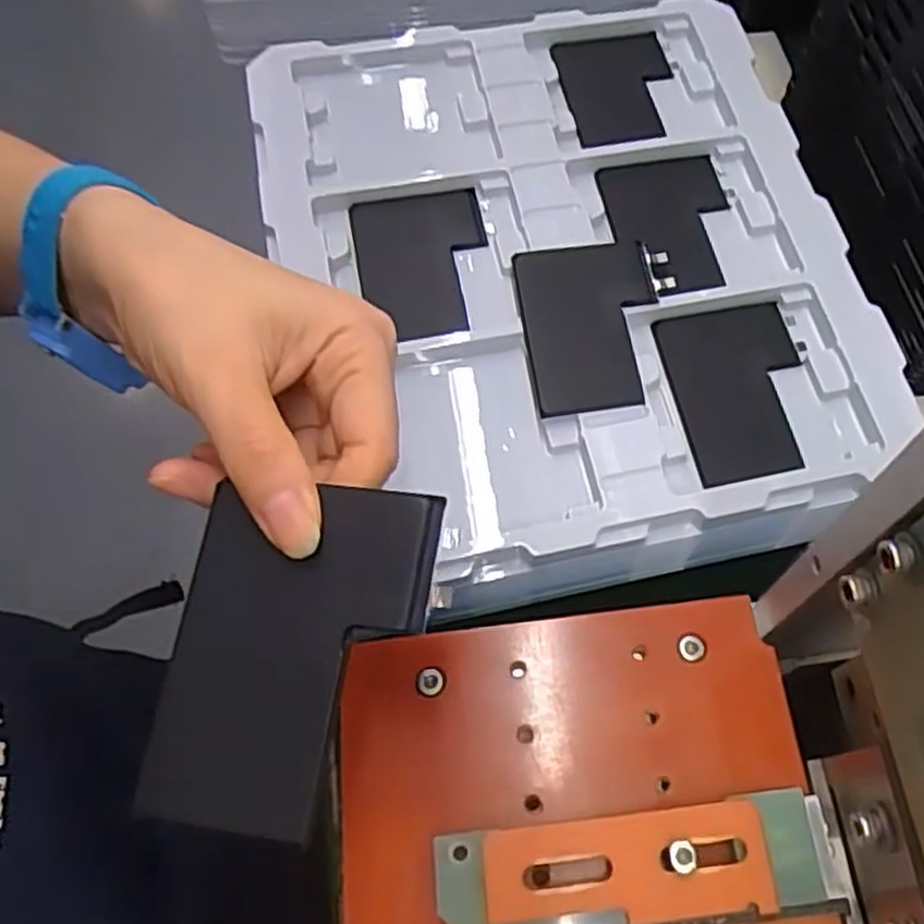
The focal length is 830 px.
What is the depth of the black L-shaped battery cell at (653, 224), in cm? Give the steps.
Edge pixels: (661, 160), (661, 294)
Physical span ≈ 6.7 cm
Span in the image = 294 - 160 = 134 px
Depth = focal length * physical span / span in the image = 830 * 6.7 / 134 = 41.5 cm
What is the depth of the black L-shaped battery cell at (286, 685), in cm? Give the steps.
Edge pixels: (336, 485), (247, 837)
Physical span ≈ 9.3 cm
Span in the image = sqrt((336 - 247)^2 + (837 - 485)^2) = 363 px
Depth = focal length * physical span / span in the image = 830 * 9.3 / 363 = 21.3 cm
